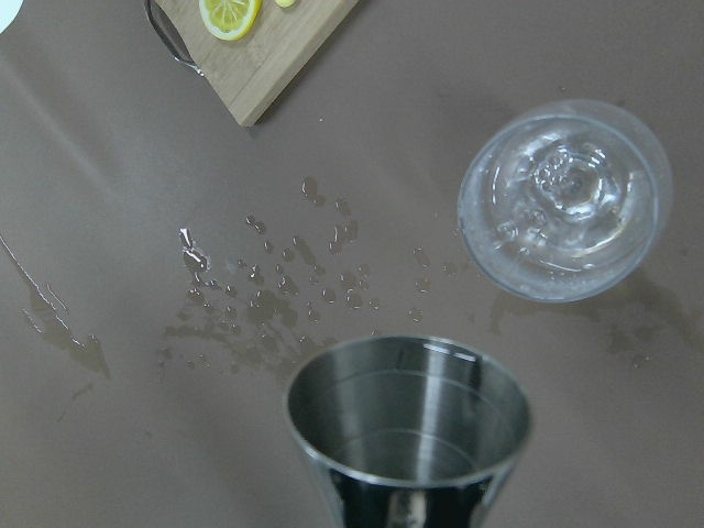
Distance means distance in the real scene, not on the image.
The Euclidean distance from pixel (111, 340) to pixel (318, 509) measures 31.7 centimetres.
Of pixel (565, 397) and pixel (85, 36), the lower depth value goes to pixel (565, 397).
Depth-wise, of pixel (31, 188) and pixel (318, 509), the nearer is pixel (318, 509).
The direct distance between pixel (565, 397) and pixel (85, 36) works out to 56.6 centimetres.
